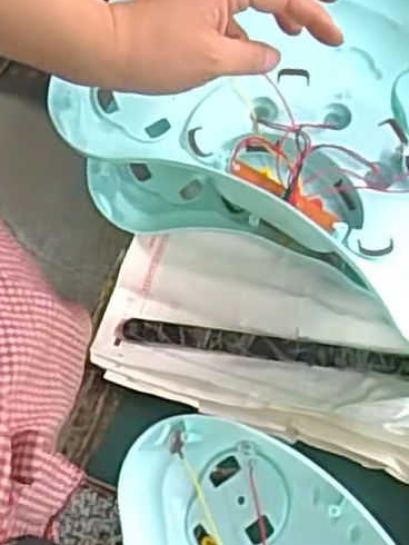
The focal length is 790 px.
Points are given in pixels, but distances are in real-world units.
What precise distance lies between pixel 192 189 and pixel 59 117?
114mm

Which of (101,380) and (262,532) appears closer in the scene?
(262,532)

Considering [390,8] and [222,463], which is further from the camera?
[390,8]

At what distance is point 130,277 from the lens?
0.566 m

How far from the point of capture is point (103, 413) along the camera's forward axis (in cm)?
55.4

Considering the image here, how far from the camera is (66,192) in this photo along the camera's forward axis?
1.431 m

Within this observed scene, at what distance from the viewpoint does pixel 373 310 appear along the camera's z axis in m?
0.556

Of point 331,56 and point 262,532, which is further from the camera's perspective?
point 331,56

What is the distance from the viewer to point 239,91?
1.753 feet

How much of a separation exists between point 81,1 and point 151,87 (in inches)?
2.27

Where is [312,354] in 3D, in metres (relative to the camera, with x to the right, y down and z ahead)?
(0.074, 0.055, 0.551)

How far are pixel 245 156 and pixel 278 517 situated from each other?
0.759 ft

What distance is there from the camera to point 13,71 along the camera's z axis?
53.92 inches

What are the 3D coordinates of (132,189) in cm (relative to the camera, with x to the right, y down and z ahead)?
(-5.1, -6.0, 56.3)

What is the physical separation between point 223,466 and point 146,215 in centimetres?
17.5

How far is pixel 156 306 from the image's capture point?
569 millimetres

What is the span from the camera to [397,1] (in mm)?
544

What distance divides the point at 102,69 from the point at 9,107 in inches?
41.06

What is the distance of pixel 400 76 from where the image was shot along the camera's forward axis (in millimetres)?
550

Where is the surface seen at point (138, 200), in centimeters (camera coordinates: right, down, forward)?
(-4.7, -5.2, 56.4)

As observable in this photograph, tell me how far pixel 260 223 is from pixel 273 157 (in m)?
0.047
